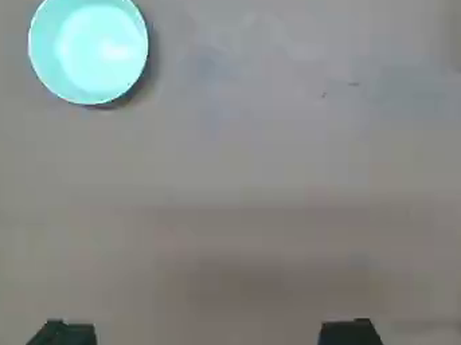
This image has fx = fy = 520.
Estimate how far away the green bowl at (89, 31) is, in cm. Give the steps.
Actual size ≈ 11.6 cm
Edges: (28, 43), (147, 43)
Size in pixels = 147 − 28 = 119 px
Distance from the camera = focal length × actual size ÷ size in pixels = 520 × 11.6 ÷ 119 = 50.7 cm
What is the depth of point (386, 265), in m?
0.57
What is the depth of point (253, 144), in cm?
55.7
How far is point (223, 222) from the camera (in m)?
0.57
